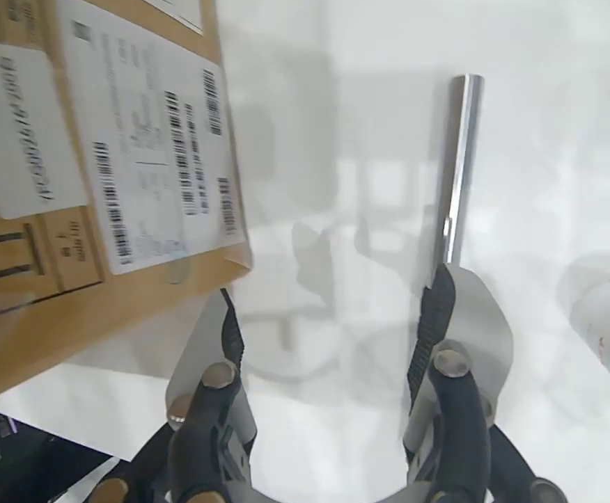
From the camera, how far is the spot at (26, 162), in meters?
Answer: 0.115 m.
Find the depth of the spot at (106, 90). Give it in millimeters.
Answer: 139 mm.
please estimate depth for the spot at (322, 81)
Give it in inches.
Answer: 7.5 in.
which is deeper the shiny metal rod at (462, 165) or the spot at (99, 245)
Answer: The shiny metal rod at (462, 165).
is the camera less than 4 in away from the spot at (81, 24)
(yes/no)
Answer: No.
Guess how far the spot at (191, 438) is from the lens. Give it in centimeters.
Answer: 7.2 cm.
